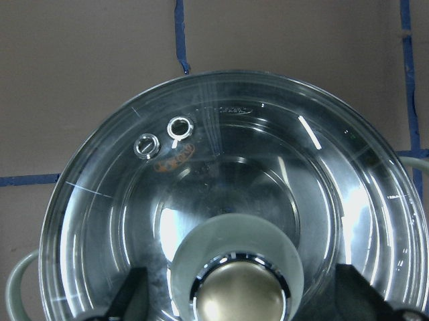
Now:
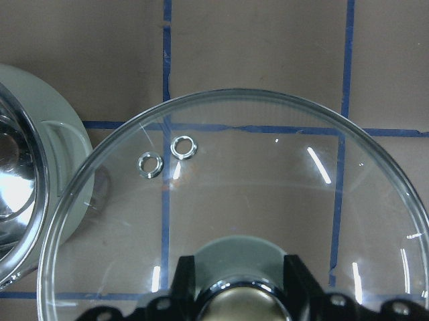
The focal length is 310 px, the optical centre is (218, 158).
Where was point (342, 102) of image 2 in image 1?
out of view
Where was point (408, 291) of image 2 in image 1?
out of view
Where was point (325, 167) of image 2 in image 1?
out of view
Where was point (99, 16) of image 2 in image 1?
[327, 31]
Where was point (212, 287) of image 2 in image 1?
moved
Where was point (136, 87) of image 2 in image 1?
[376, 109]
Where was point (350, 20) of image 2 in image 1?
out of view
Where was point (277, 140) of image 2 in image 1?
out of view
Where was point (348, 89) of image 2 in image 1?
out of view
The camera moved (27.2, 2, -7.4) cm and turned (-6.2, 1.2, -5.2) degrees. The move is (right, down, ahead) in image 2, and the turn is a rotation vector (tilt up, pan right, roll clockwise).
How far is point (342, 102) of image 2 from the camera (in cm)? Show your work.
Same point in image 1: out of view, so can't triangulate
Depth by eye ≈ 41.0 cm
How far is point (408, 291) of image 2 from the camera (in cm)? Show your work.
Same point in image 1: out of view, so can't triangulate
Depth by eye ≈ 20.4 cm
